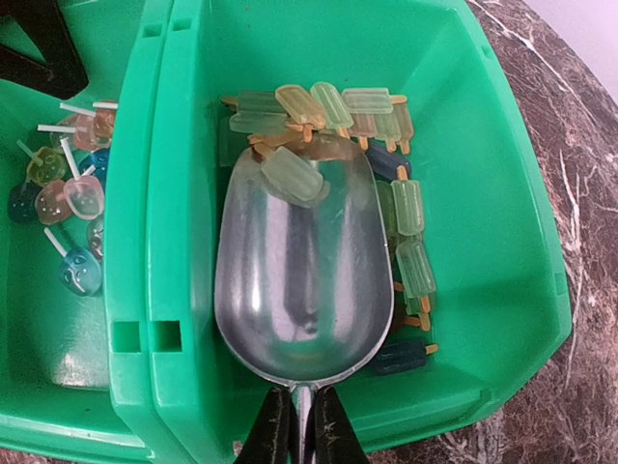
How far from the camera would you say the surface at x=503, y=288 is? 10.6 centimetres
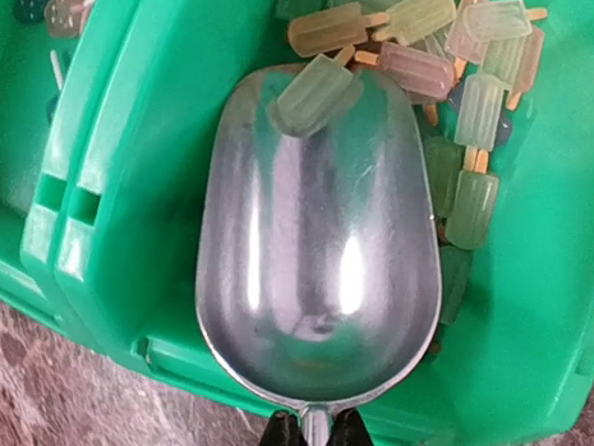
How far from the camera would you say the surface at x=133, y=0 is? 8.0 centimetres
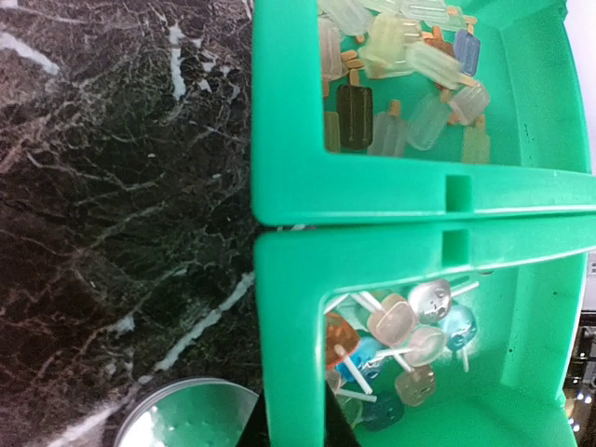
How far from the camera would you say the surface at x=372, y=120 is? 12.7 centimetres
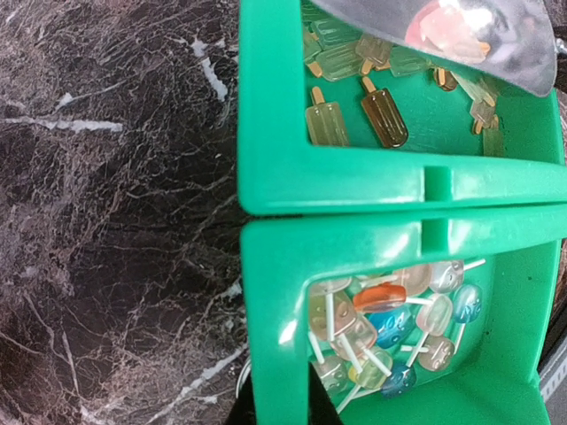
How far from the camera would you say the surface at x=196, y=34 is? 13.9 centimetres
